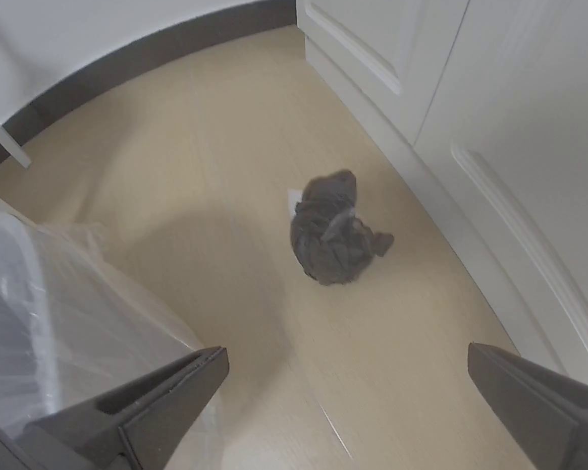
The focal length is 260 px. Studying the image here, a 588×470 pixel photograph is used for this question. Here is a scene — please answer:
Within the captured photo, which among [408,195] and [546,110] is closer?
[546,110]

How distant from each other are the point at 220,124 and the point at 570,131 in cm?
51.7

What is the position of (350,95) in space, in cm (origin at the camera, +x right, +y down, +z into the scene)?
(9.5, -25.3, 42.9)

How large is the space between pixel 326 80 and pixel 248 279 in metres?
0.43

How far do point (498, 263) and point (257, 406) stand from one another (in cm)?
33.4

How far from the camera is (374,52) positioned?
28.6cm

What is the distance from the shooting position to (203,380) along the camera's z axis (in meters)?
0.08

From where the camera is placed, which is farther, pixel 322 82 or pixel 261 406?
pixel 322 82

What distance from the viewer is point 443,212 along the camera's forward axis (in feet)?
1.04

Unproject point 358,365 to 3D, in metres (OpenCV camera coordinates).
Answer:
(0.074, 0.160, 0.295)

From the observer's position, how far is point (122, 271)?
375mm

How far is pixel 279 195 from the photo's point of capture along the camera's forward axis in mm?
400

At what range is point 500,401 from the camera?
5.9cm

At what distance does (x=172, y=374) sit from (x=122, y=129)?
0.62m

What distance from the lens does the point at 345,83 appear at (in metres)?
0.42

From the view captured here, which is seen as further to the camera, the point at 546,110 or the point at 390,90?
the point at 390,90

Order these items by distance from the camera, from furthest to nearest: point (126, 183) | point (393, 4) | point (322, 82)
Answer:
point (322, 82)
point (126, 183)
point (393, 4)

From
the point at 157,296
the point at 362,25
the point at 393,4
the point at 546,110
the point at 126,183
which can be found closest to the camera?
the point at 546,110

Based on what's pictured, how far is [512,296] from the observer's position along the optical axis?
0.24 meters

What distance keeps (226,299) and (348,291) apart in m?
0.16

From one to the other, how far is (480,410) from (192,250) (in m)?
0.45

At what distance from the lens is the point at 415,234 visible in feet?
1.16

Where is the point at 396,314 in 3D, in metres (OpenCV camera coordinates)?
(0.130, 0.105, 0.314)
